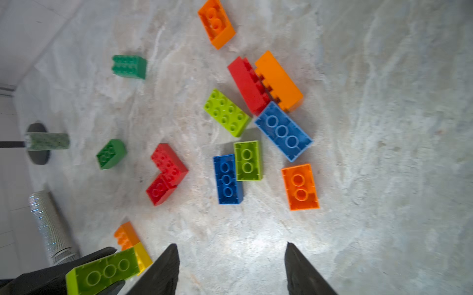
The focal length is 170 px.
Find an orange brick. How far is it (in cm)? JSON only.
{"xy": [298, 176], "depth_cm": 19.8}
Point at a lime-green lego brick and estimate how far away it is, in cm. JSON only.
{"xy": [248, 165], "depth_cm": 22.1}
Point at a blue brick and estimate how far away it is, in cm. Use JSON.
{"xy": [273, 122], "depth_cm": 20.2}
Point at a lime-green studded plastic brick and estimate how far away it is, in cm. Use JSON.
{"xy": [229, 115], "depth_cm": 22.2}
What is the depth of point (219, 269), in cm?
27.1
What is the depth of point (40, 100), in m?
0.484
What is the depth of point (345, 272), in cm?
19.7
